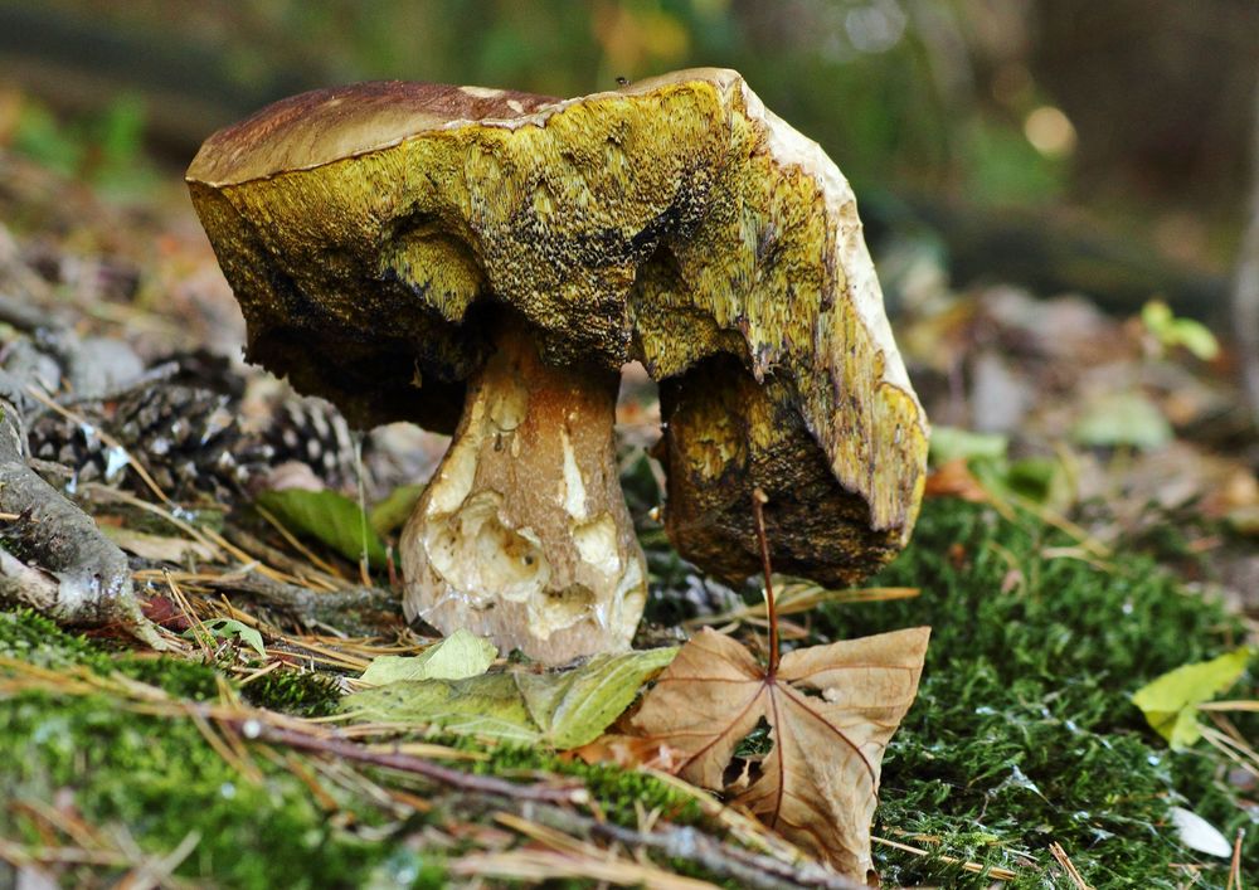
The direct distance between the green fallen leaf @ [520, 701] and the mushroom stem @ [529, 515] works out to 6 cm.
The direct distance between the scattered twig @ [413, 766] and the pine cone @ [158, 442] works out to 16 cm.
The direct distance between the mushroom @ [555, 321] and the spot at [271, 691] works out to 9 cm.
The direct distance between the spot at [575, 266] and the spot at [1242, 554] works out to 31 cm.
The scene depth at the green fallen leaf @ [520, 701] is 28 cm.
The scattered twig @ [413, 766] lies at roughly 25 cm from the camera.
From the camera's viewpoint, the farther of the mushroom stem @ [529, 515] and the pine cone @ [158, 442] is the pine cone.
